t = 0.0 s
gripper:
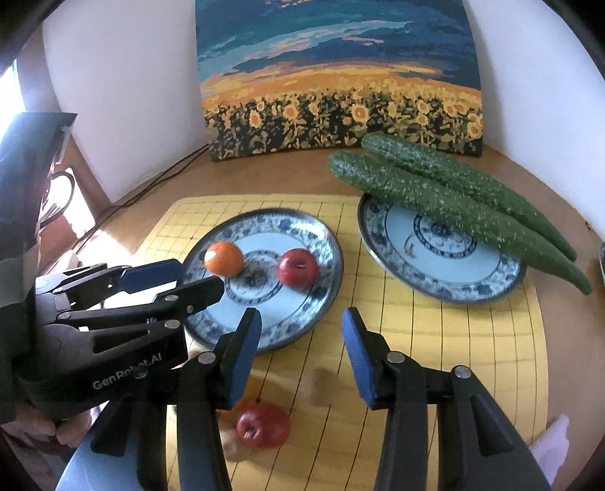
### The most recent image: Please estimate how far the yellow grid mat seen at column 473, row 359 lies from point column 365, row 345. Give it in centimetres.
That's roughly 11.0 cm.

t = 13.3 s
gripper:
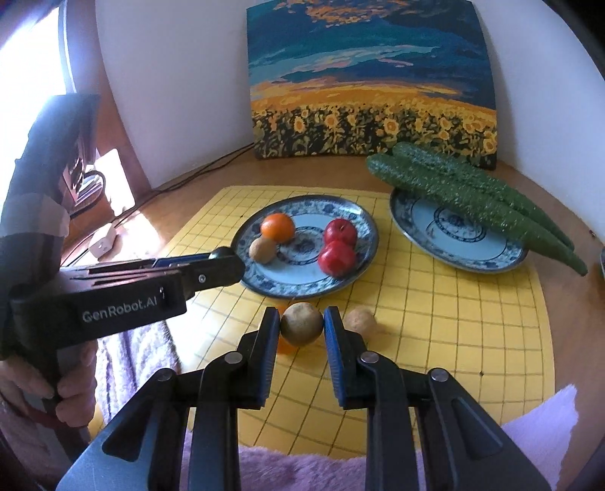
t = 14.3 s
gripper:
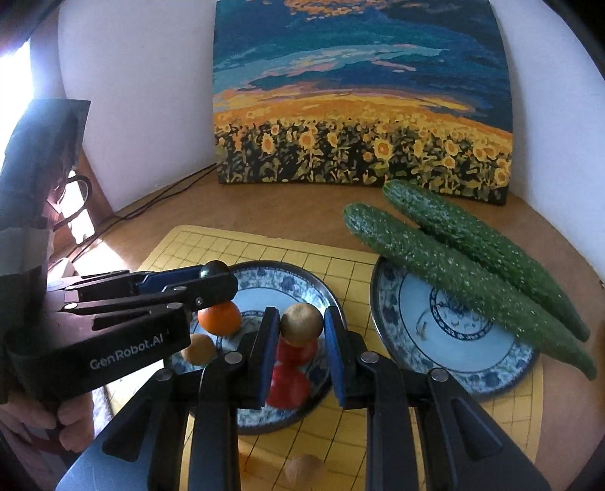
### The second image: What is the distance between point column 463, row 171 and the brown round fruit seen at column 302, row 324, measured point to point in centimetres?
Around 24.9 cm.

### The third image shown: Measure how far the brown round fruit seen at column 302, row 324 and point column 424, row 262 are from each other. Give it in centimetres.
~10.1 cm

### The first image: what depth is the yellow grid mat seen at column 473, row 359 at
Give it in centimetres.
Looks like 12.0 cm.

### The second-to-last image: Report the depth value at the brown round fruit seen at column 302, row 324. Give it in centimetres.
Roughly 11.5 cm from the viewpoint.

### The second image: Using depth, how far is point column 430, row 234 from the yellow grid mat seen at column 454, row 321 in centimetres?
Close to 9.8 cm.

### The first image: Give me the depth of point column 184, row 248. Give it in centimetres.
I'd say 24.4 cm.

